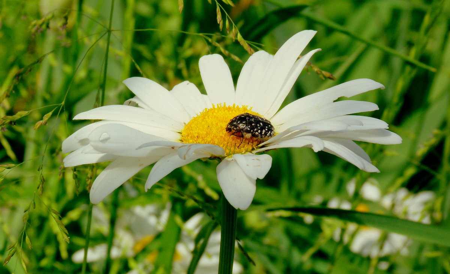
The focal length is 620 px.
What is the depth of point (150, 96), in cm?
14.4
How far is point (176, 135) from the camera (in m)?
0.143
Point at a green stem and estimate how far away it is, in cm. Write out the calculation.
Location: (367, 41)
Endpoints: (301, 13), (435, 71)
Size in the image = sqrt((435 - 301)^2 + (71 - 13)^2) = 146 px
Real size ≈ 3.6 cm
Distance from the camera = focal length * real size / size in the image = 620 * 3.6 / 146 = 15.3 cm
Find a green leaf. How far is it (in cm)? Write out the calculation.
Location: (270, 22)
Endpoints: (243, 35), (306, 5)
Size in the image = sqrt((306 - 243)^2 + (35 - 5)^2) = 70 px
Real size ≈ 2.0 cm
Distance from the camera = focal length * real size / size in the image = 620 * 2.0 / 70 = 17.7 cm
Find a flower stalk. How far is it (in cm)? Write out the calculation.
Location: (227, 237)
Endpoints: (223, 194), (225, 273)
Size in the image = sqrt((225 - 223)^2 + (273 - 194)^2) = 79 px
Real size ≈ 1.5 cm
Distance from the camera = focal length * real size / size in the image = 620 * 1.5 / 79 = 11.8 cm
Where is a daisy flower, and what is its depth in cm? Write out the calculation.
Location: (224, 125)
Endpoints: (62, 146), (375, 105)
Size in the image = sqrt((375 - 62)^2 + (146 - 105)^2) = 316 px
Real size ≈ 6.6 cm
Distance from the camera = focal length * real size / size in the image = 620 * 6.6 / 316 = 12.9 cm
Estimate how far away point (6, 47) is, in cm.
22.9
